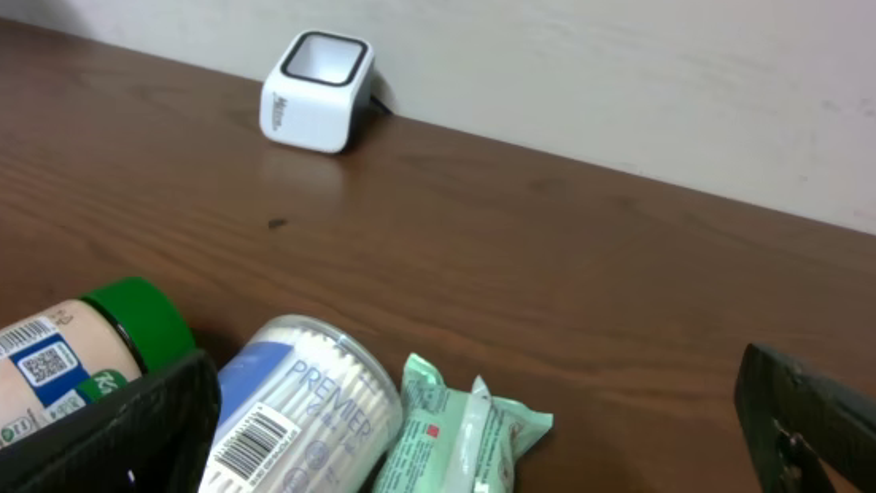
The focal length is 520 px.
Operator: Ranking the objects by how close they appear to the image's bottom edge, closest first, does the white cube scanner rank above the mint wipes pack?
Robot: No
Operator: If a laser pointer held at the mint wipes pack put its dot on the white cube scanner, in which direction across the image was it shining, right or left?
Robot: Left
Operator: Comparing closeness to the camera, which of these claims is accurate: the white cube scanner is nearer or the mint wipes pack is nearer?
Robot: The mint wipes pack is nearer
Operator: To slide the white cube scanner until it touches the mint wipes pack, which way, left or right, must the white cube scanner be pushed as seen in the image?
Robot: Right
